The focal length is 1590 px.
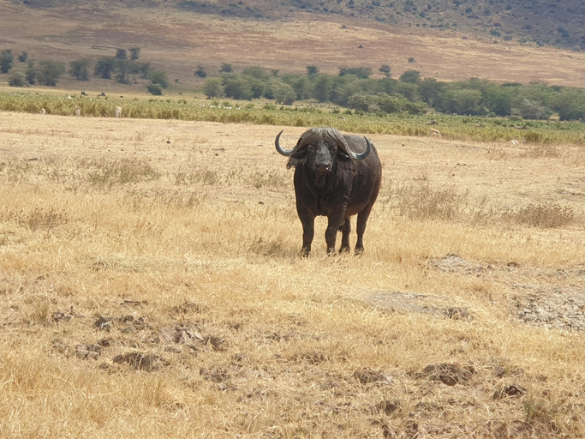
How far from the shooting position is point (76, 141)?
4696 cm

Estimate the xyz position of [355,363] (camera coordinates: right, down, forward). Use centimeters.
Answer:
(50, 114, 1262)

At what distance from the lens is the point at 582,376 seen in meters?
12.7

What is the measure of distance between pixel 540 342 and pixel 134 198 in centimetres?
1415

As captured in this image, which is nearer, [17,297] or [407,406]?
[407,406]

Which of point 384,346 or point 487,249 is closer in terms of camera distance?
point 384,346

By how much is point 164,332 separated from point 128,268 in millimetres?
4189

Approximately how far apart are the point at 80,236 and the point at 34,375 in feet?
34.9

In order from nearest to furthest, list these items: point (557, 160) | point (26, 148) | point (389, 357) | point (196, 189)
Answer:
point (389, 357) < point (196, 189) < point (26, 148) < point (557, 160)

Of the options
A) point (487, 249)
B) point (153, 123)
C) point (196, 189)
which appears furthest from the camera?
point (153, 123)

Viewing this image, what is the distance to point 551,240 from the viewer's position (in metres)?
27.4

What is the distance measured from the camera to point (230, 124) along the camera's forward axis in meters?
68.8

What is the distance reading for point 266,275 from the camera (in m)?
18.0

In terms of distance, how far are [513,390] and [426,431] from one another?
1.60 m

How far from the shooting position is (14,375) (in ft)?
35.3

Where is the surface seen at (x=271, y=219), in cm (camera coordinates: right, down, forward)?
(-36, -1, 2670)

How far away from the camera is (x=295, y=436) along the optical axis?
999 cm

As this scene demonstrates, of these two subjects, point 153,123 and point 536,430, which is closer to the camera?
point 536,430

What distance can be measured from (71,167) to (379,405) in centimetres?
2638

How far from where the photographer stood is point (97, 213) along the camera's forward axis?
2398 cm

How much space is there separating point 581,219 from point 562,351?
60.1 feet

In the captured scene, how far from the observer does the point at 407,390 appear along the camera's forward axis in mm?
11755

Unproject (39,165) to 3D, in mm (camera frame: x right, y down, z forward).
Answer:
(-5841, -1257, 36830)
